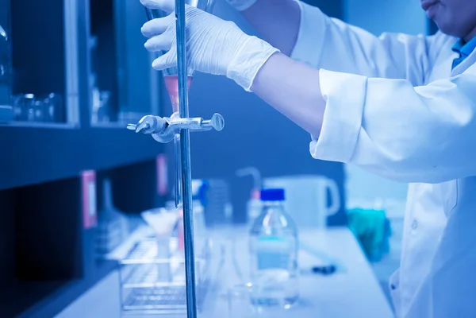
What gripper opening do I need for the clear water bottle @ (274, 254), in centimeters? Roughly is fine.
Something like 8 cm.
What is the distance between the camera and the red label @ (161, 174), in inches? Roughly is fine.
88 in.
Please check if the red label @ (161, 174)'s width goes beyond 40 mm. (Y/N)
N
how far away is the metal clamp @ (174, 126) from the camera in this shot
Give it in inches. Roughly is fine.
Roughly 39 in from the viewpoint.
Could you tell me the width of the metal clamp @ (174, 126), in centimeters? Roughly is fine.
About 3 cm.
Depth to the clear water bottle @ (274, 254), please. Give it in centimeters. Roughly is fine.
I'd say 142 cm.
